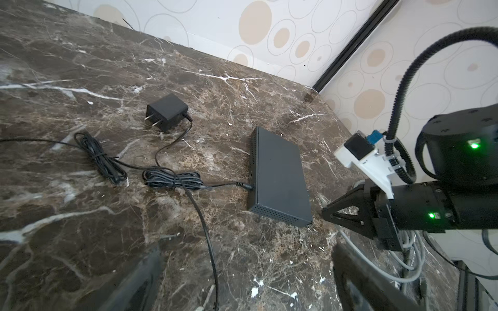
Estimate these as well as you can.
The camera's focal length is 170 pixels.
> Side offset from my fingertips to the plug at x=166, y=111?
110 mm to the left
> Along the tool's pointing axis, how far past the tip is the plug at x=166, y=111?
187 mm
